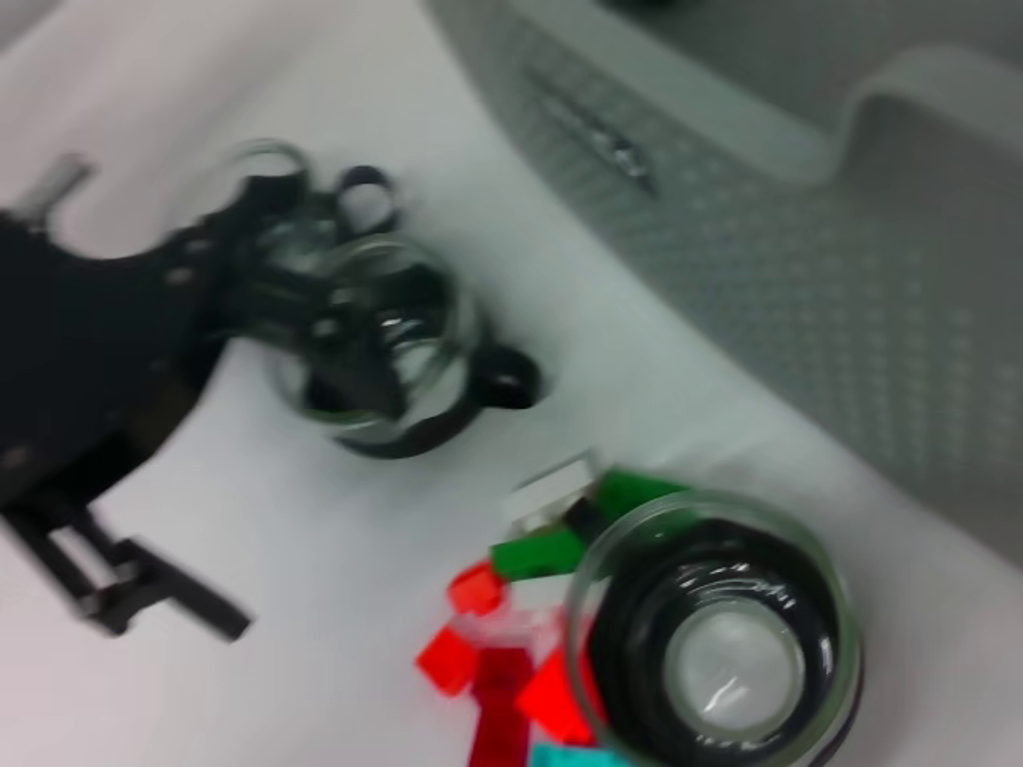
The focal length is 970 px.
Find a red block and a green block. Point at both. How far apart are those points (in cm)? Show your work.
Red block: pixel (449, 659), depth ≈ 30.6 cm
Green block: pixel (555, 552), depth ≈ 30.7 cm
Difference across the image ≈ 4.7 cm
Depth difference = 30.7 - 30.6 = 0.1 cm
Total distance = √(difference across the image² + depth difference²) = √(4.7² + 0.1²) = 4.7 cm
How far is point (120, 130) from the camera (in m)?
0.518
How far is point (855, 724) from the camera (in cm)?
26.6
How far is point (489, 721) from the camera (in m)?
0.293
